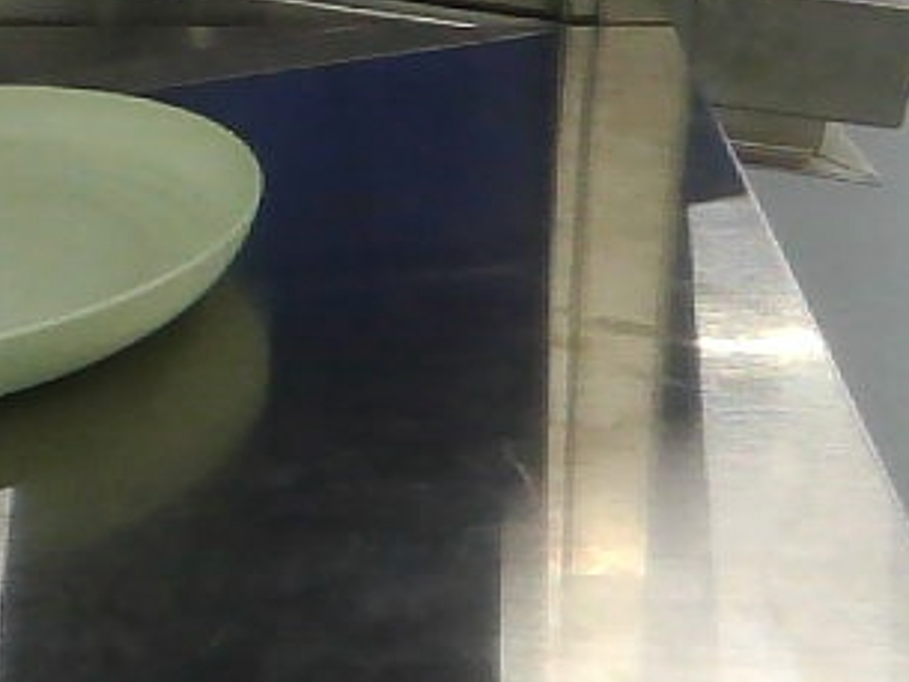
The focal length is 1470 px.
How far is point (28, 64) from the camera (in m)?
0.768
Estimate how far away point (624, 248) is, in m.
0.765
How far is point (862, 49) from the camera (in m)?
0.784
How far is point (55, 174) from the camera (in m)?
0.530
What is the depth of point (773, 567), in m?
0.320
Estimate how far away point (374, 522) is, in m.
0.337
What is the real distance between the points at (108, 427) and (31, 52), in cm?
41.8
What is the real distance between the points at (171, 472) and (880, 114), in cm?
53.2
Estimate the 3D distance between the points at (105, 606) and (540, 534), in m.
0.097
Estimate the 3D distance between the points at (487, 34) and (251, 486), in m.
0.490
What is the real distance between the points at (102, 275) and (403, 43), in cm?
38.1
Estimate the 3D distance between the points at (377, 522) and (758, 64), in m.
0.528
